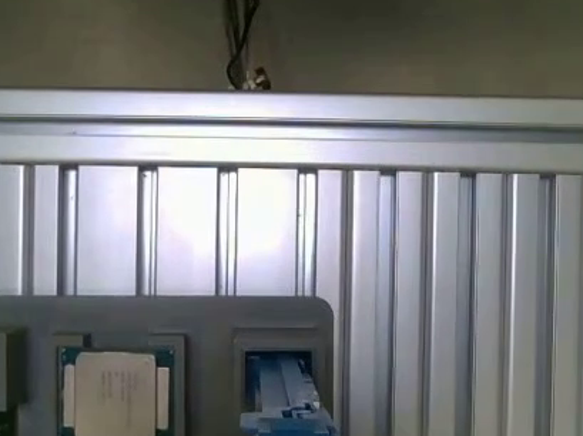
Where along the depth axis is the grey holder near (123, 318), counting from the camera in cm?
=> 26.3 centimeters
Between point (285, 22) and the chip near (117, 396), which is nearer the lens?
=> The chip near (117, 396)
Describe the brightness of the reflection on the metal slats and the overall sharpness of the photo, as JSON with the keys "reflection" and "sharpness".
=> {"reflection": "bright", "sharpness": "slightly soft"}
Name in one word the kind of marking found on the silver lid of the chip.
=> Text
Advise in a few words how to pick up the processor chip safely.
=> Hold it gently by its edges
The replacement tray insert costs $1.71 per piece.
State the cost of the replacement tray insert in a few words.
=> $1.71 per piece
